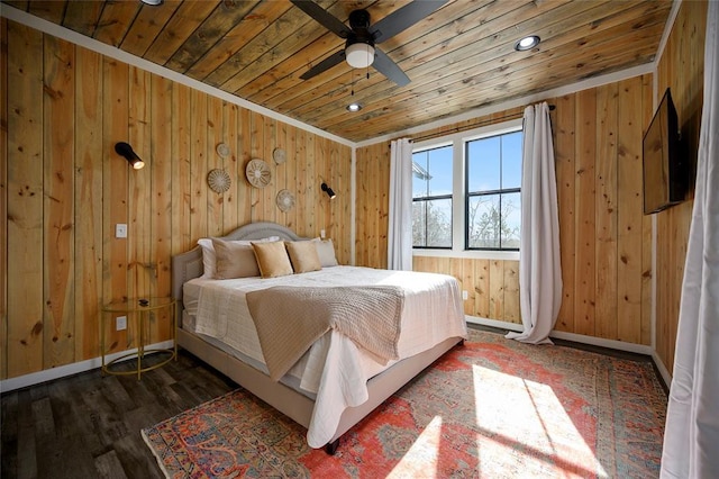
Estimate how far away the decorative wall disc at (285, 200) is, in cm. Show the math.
Edge pixels: (285, 189), (285, 212)
Actual size: about 31.2 cm
Size in the image = 212 - 189 = 23 px
Focal length: about 290 px
Distance from the camera = focal length * actual size / size in the image = 290 * 31.2 / 23 = 393.4 cm
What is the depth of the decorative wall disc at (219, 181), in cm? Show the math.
Edge pixels: (219, 168), (219, 194)
Actual size: about 27.7 cm
Size in the image = 194 - 168 = 26 px
Distance from the camera = focal length * actual size / size in the image = 290 * 27.7 / 26 = 309.0 cm
